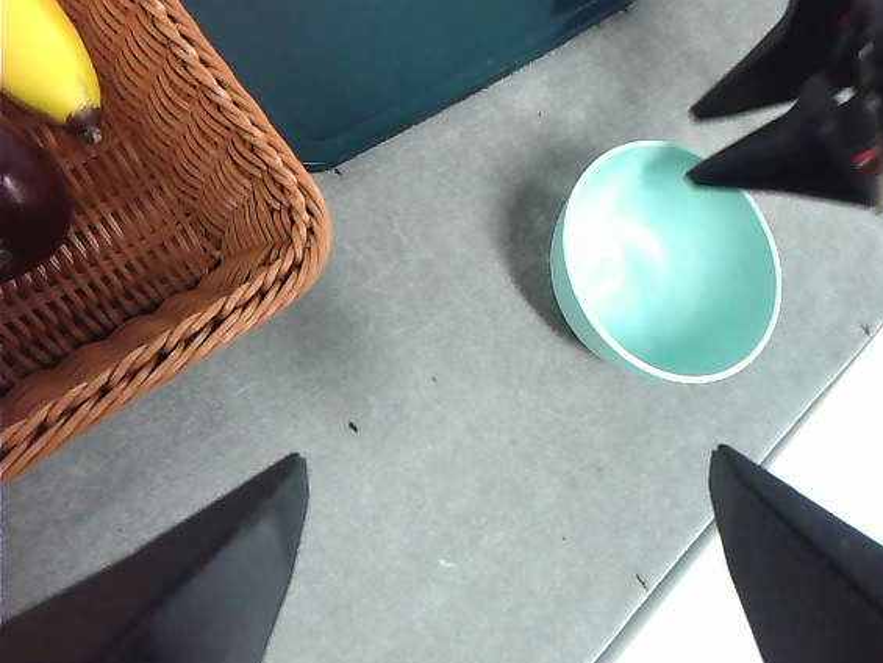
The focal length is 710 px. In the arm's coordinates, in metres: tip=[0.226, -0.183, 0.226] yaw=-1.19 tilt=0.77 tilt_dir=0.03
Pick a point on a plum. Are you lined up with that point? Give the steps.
Plum: pixel (24, 204)
Going straight down, the gripper lands at: (364, 527)
Offset right in the picture ≈ -0.128 m
Offset up in the picture ≈ 0.099 m
Picture right, in the arm's axes = (cos(yaw), sin(yaw)) = (cos(-1.19), sin(-1.19)) = (0.372, -0.928)
Picture up, in the arm's axes = (-sin(yaw), cos(yaw)) = (0.928, 0.372)
Move = offset right * picture right + offset up * picture up = -0.128 * (0.372, -0.928) + 0.099 * (0.928, 0.372) = (0.044, 0.156) m
Target = tip + move = (0.226, -0.183) + (0.044, 0.156) = (0.270, -0.027) m
Distance to move = sqrt(0.044^2 + 0.156^2) = 0.162 m
Lined up (within 0.02 m)? 0.162 >= 0.02, so no
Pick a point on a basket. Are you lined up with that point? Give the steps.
Basket: pixel (189, 157)
Going straight down, the gripper lands at: (364, 527)
Offset right in the picture ≈ -0.085 m
Offset up in the picture ≈ 0.140 m
Picture right, in the arm's axes = (cos(yaw), sin(yaw)) = (cos(-1.19), sin(-1.19)) = (0.372, -0.928)
Picture up, in the arm's axes = (-sin(yaw), cos(yaw)) = (0.928, 0.372)
Move = offset right * picture right + offset up * picture up = -0.085 * (0.372, -0.928) + 0.140 * (0.928, 0.372) = (0.098, 0.131) m
Target = tip + move = (0.226, -0.183) + (0.098, 0.131) = (0.324, -0.052) m
Distance to move = sqrt(0.098^2 + 0.131^2) = 0.164 m
Lined up (within 0.02 m)? 0.164 >= 0.02, so no
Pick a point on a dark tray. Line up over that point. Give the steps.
Dark tray: pixel (389, 19)
Going straight down, the gripper lands at: (364, 527)
Offset right in the picture ≈ -0.006 m (measured in the arm's xy plane; from this camera angle, the point appears right of the landing spot)
Offset up in the picture ≈ 0.250 m
Picture right, in the arm's axes = (cos(yaw), sin(yaw)) = (cos(-1.19), sin(-1.19)) = (0.372, -0.928)
Picture up, in the arm's axes = (-sin(yaw), cos(yaw)) = (0.928, 0.372)
Move = offset right * picture right + offset up * picture up = -0.006 * (0.372, -0.928) + 0.250 * (0.928, 0.372) = (0.230, 0.099) m
Target = tip + move = (0.226, -0.183) + (0.230, 0.099) = (0.456, -0.084) m
Distance to move = sqrt(0.230^2 + 0.099^2) = 0.250 m
Lined up before moving (within 0.02 m)? 0.250 >= 0.02, so no
